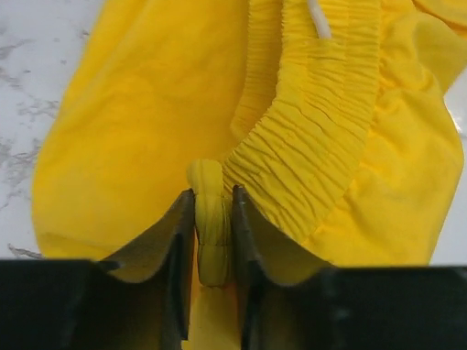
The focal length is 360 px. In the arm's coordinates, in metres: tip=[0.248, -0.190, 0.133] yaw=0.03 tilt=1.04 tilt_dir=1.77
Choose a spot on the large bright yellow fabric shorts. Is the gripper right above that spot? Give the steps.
Large bright yellow fabric shorts: at (206, 75)
Where the gripper would land: (214, 197)
Gap right in the picture ≈ -0.030 m
Gap up in the picture ≈ 0.084 m
Picture right, in the arm's axes = (cos(yaw), sin(yaw)) = (cos(0.03), sin(0.03)) = (1.000, 0.030)
Picture up, in the arm's axes = (-sin(yaw), cos(yaw)) = (-0.030, 1.000)
Move = gap right · picture right + gap up · picture up = -0.030 · (1.000, 0.030) + 0.084 · (-0.030, 1.000) = (-0.033, 0.083) m
New position = tip + move = (0.248, -0.190) + (-0.033, 0.083) = (0.215, -0.107) m
Distance to move = √((-0.033)² + 0.083²) = 0.089 m
Lined up (within 0.02 m)? 0.089 ≥ 0.02, so no
